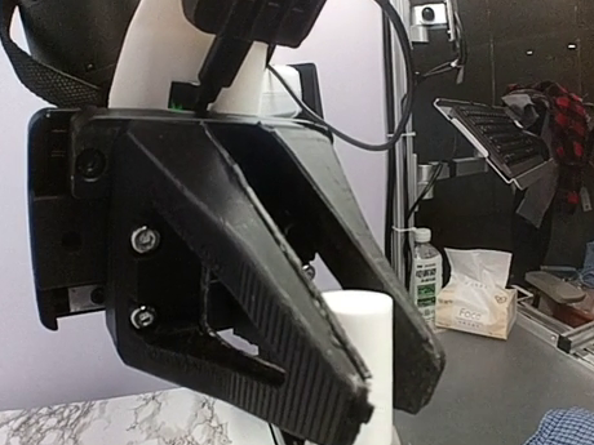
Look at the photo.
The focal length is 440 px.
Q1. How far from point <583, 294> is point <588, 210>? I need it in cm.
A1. 45.4

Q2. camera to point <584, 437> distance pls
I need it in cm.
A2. 39.2

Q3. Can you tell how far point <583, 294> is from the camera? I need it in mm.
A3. 1066

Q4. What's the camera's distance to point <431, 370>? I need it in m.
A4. 0.076

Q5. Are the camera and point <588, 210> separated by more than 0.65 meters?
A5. Yes.

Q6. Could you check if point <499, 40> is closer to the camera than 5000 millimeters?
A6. Yes.

